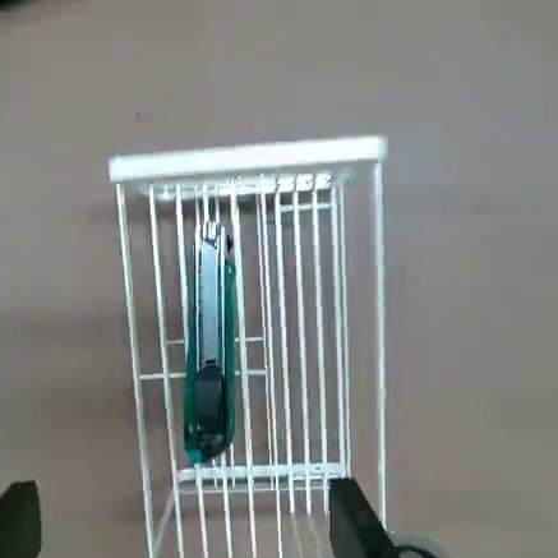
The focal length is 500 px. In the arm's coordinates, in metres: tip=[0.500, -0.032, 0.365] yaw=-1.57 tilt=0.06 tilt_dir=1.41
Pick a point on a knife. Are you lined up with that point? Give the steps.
Knife: pixel (208, 351)
Going straight down, the gripper lands at: (225, 345)
Error right in the image ≈ -0.013 m
Error up in the image ≈ -0.004 m
Image right, in the arm's axes = (cos(yaw), sin(yaw)) = (cos(-1.57), sin(-1.57)) = (0.001, -1.000)
Image up, in the arm's axes = (-sin(yaw), cos(yaw)) = (1.000, 0.001)
Move = error right × image right + error up × image up = -0.013 × (0.001, -1.000) + (-0.004) × (1.000, 0.001) = (-0.004, 0.013) m
New position = tip + move = (0.500, -0.032) + (-0.004, 0.013) = (0.496, -0.019) m
Length of the move = √((-0.004)² + 0.013²) = 0.014 m
Lined up (within 0.02 m)? 0.014 < 0.02, so yes
